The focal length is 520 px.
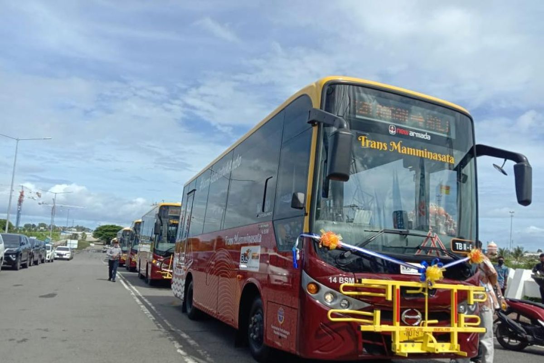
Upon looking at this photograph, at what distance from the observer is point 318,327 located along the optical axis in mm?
5418

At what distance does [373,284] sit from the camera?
5355 mm

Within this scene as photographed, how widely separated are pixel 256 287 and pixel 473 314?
9.55 ft

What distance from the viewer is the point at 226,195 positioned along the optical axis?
9.60 metres

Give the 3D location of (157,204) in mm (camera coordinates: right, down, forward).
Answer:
(-4633, 945, 21016)

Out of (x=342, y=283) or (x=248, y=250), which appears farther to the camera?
(x=248, y=250)

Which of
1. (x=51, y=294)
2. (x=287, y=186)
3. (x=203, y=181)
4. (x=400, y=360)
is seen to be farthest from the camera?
(x=51, y=294)

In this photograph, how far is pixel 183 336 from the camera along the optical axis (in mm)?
9297

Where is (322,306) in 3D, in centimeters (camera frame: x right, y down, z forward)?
(53, 130, 541)

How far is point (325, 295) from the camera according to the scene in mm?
5422

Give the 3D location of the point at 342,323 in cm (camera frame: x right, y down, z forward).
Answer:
(74, 147, 538)

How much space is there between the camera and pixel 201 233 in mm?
11328

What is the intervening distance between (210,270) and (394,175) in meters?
5.04

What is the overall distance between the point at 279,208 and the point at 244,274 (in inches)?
60.0

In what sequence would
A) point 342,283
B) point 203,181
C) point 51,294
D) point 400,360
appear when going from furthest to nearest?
point 51,294, point 203,181, point 400,360, point 342,283

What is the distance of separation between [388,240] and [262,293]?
1998 millimetres

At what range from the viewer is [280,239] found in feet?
21.4

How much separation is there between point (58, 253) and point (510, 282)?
45.1 meters

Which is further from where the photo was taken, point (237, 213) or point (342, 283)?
point (237, 213)

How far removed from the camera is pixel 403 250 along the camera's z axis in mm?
5746

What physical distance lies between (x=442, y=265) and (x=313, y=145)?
77.7 inches

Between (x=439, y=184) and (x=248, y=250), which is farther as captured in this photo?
(x=248, y=250)

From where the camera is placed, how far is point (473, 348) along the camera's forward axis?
5945 millimetres
